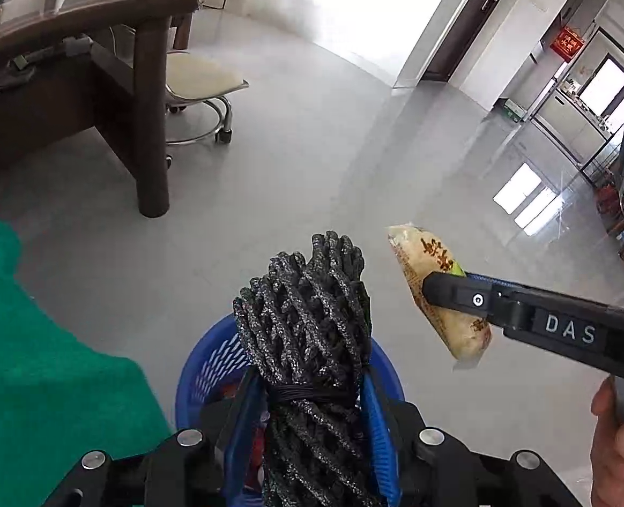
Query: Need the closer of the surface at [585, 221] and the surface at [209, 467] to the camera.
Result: The surface at [209, 467].
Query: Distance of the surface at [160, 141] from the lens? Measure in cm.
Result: 57.1 centimeters.
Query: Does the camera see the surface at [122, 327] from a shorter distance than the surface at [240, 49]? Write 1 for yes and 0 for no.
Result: 1
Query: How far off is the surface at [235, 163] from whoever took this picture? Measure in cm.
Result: 88.8 centimeters.
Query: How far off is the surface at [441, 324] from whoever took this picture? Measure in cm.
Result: 16.6 centimeters.
